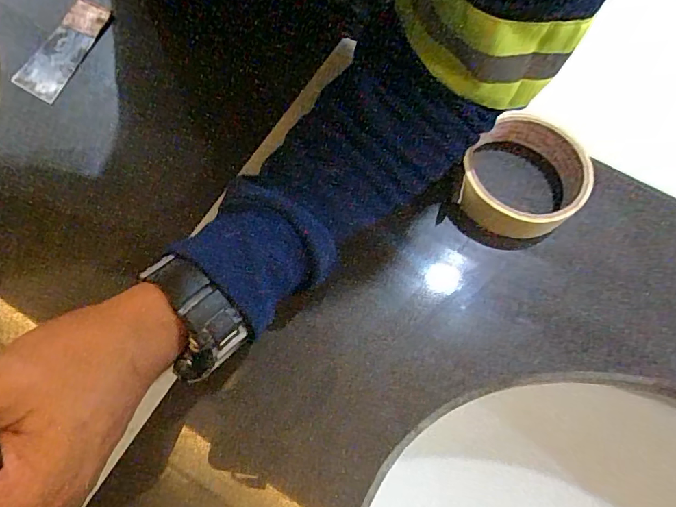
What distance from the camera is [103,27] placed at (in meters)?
0.38

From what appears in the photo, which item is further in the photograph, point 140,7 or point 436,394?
point 140,7

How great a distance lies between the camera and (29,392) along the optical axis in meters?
0.17

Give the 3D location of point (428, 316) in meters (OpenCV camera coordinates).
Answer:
(0.059, 0.044, 0.320)

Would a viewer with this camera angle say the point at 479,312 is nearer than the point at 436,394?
No

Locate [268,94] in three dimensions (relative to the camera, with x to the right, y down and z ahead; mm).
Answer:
(-56, -120, 366)

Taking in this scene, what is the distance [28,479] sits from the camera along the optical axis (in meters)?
0.16

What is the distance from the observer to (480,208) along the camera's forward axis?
0.34 meters

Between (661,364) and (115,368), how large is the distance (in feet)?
1.11

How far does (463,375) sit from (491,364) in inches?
0.82

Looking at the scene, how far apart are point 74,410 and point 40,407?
0.52 inches

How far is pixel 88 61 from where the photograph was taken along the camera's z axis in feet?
1.21

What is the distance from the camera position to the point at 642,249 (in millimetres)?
353

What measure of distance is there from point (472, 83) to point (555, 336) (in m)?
0.17

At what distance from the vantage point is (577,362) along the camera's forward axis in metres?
0.32

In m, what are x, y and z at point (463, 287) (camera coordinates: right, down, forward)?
(0.083, 0.025, 0.332)

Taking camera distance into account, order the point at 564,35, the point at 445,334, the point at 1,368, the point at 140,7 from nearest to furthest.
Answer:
1. the point at 1,368
2. the point at 564,35
3. the point at 445,334
4. the point at 140,7

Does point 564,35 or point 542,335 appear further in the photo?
point 542,335

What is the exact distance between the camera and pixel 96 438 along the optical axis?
0.18m

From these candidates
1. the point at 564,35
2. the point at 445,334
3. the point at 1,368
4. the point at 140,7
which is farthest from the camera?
the point at 140,7

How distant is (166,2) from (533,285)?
334 mm

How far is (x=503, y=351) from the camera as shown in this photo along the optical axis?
1.037ft

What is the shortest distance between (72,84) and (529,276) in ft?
1.23
